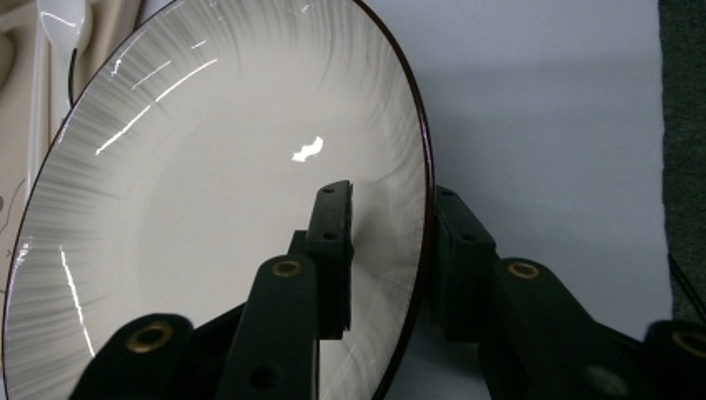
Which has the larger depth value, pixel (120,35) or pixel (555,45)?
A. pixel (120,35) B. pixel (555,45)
A.
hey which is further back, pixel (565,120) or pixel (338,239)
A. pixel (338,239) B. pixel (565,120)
B.
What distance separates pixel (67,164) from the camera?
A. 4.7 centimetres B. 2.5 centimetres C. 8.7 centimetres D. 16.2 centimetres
D.
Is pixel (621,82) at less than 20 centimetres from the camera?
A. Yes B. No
A.
